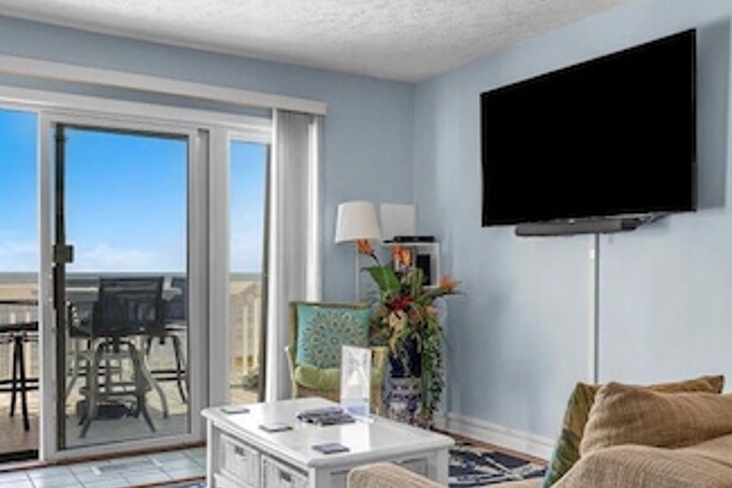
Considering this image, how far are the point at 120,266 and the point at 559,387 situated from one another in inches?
106

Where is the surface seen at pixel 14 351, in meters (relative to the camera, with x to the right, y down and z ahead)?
(-2.45, 0.76, 5.17)

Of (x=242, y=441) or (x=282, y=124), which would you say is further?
(x=282, y=124)

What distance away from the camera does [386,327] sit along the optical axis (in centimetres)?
453

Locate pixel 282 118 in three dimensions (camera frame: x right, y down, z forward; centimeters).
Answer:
(-54, -82, 493)

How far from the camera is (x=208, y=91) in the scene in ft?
15.1

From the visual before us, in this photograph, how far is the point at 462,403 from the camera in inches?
193

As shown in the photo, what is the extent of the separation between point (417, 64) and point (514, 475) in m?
2.71

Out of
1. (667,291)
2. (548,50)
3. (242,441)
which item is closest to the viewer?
(242,441)

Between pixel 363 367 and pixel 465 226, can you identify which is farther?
pixel 465 226

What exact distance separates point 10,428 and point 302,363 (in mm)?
2219

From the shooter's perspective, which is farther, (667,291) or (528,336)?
(528,336)

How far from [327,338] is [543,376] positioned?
1298 mm

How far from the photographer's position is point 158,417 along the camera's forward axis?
467cm

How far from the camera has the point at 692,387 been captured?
1.57 m

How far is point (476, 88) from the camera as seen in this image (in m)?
4.90

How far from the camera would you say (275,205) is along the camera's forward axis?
4912mm

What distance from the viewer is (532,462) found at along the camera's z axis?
4.15 m

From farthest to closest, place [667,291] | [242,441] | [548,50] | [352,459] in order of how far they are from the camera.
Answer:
[548,50], [667,291], [242,441], [352,459]

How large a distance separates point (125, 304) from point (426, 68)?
2.51 m

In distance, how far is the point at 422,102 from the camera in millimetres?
5418

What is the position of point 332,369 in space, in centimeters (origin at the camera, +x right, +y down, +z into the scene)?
(-20, 75, 436)

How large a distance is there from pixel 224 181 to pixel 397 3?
1628 millimetres
